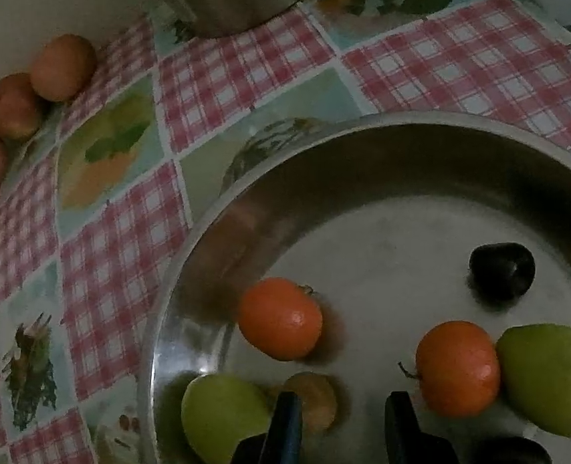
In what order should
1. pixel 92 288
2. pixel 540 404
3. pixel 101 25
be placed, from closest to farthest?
pixel 540 404 → pixel 92 288 → pixel 101 25

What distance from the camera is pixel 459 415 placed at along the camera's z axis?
4.88 inches

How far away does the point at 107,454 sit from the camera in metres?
0.211

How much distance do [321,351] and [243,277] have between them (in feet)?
0.173

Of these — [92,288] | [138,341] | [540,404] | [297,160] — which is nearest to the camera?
[540,404]

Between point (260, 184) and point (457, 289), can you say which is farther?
point (260, 184)

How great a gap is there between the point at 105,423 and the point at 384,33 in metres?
0.299

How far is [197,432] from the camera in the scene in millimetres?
154

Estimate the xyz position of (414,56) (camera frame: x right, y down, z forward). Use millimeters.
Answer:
(72, -107, 221)

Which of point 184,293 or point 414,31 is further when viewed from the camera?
point 414,31

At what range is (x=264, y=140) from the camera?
0.240 metres

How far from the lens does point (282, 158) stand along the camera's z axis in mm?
186

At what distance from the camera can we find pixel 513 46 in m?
0.197

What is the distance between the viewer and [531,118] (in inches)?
7.02

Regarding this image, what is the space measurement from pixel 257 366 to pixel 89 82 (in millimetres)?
358

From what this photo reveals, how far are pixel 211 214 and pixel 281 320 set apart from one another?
0.205 ft

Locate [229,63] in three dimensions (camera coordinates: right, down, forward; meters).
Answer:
(-0.043, -0.125, 0.284)

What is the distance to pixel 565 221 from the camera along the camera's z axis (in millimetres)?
141

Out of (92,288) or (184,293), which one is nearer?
(184,293)

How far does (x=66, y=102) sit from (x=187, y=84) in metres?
0.196

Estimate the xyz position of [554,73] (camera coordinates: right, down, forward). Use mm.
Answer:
(144, -96, 181)

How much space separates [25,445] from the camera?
0.817ft

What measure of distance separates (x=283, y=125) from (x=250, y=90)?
0.147 ft
